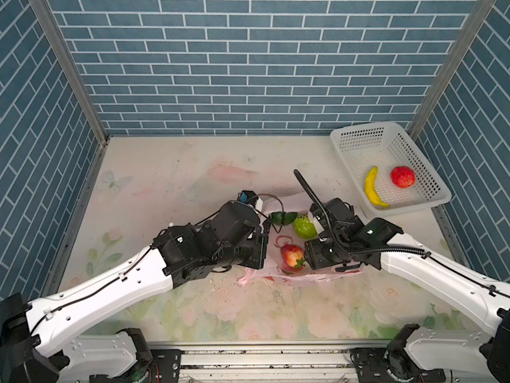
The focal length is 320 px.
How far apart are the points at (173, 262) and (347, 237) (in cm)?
33.9
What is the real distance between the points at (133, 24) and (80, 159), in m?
0.494
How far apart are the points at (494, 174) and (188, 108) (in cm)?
95.8
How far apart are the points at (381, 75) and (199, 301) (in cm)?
90.0
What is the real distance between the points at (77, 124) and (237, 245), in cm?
83.9
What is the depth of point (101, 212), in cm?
103.5
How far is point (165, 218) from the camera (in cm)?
101.4
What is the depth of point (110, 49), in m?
1.000
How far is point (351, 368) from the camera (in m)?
0.764
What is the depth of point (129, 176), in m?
1.120
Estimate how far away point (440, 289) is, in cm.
49.4
